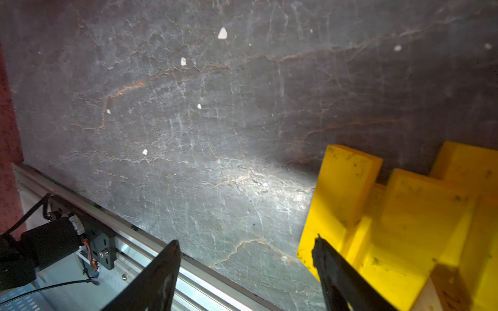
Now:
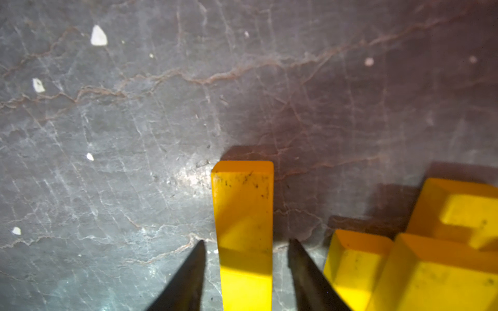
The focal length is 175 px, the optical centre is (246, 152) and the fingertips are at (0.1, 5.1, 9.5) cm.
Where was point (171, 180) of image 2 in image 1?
[245, 126]
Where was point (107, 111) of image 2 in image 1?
[216, 78]
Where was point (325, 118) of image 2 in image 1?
[360, 88]
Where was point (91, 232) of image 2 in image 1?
[186, 158]
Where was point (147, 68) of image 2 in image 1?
[246, 51]
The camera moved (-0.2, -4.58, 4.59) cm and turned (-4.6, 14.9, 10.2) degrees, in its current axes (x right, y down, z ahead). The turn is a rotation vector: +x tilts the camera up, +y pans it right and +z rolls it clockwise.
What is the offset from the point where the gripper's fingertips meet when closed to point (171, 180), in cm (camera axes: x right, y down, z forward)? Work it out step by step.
Match in image 1: (245, 126)
Lens distortion: small
Corrected for the turn = (245, 126) rotated by (4.6, -14.9, -10.2) degrees = (192, 115)
Disparity in y = 115 - 180 = -65 px
Pixels from centre = 115 - 152 = -37 px
Depth = (focal length * move down - pixels from centre * move ahead) / disparity = (175 * (-4.58) - (-37) * 4.59) / (-65) = (-801.5 - (-169.83)) / (-65) = -631.67 / (-65) = 9.7 cm
Right of the camera = (x - centre x) * depth / focal length = (171 - 246) * 9.7 / 175 = -4.2 cm
Down from the camera = (y - centre y) * depth / focal length = (180 - 152) * 9.7 / 175 = 1.6 cm
Offset = (right, down, depth) - fingertips = (-4.2, 1.6, 9.7) - (0.1, 5.1, 9.5) = (-4.3, -3.5, 0.2) cm
Between the fingers? no
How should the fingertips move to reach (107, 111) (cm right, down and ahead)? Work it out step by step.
Match in image 1: (216, 78)
Lens distortion: small, but non-square pixels can throw off triangulation
Estimated depth: about 9.9 cm
Right of the camera: about -7.9 cm
Down from the camera: about -2.1 cm
Offset = (right, down, depth) - fingertips = (-7.9, -2.1, 9.9) - (0.1, 5.1, 9.5) = (-8.0, -7.2, 0.4) cm
Between the fingers? no
